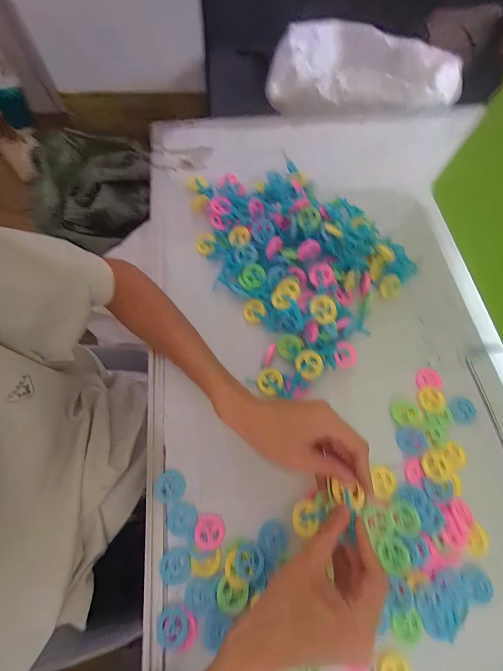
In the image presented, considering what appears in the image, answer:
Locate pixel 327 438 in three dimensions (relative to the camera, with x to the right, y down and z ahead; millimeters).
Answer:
(70, 94, 268)

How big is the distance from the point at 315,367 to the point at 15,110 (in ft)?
4.39

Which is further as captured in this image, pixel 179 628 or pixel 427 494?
pixel 427 494

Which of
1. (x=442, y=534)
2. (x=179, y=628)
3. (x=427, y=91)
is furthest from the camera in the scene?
(x=427, y=91)

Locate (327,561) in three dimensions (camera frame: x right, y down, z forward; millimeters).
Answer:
(61, 183, 238)

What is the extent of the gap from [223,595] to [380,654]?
15.5cm

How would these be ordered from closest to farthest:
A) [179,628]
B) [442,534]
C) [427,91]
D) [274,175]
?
[179,628], [442,534], [274,175], [427,91]

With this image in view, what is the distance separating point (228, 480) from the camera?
360mm

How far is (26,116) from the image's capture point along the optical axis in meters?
1.01

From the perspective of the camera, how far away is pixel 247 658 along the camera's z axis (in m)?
0.21

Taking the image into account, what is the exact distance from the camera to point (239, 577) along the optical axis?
281 mm

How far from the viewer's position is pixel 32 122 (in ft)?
3.33

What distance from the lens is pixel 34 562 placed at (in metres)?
0.29

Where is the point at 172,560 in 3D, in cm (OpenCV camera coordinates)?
(-7.9, 22.6, 29.5)

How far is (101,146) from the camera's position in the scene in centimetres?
93.0

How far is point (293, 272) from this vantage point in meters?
0.40

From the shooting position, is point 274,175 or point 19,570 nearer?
point 19,570

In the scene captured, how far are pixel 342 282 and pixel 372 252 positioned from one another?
54 mm

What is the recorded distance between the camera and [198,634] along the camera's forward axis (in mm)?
267

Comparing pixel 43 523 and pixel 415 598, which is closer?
pixel 415 598

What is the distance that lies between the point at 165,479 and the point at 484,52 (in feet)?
4.59

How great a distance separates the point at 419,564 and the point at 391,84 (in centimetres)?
73.9

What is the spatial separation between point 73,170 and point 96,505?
0.92m
